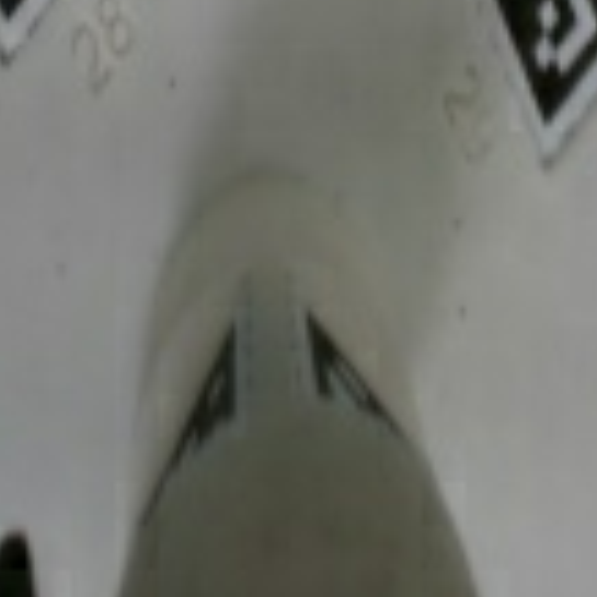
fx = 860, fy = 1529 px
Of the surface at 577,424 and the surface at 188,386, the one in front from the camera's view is the surface at 188,386.
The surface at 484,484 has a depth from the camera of 15.6 cm.
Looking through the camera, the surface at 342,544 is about 7.7 cm away.
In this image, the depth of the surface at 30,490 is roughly 14.9 cm.
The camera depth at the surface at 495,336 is 15.1 cm.
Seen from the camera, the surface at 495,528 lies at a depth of 15.8 cm.
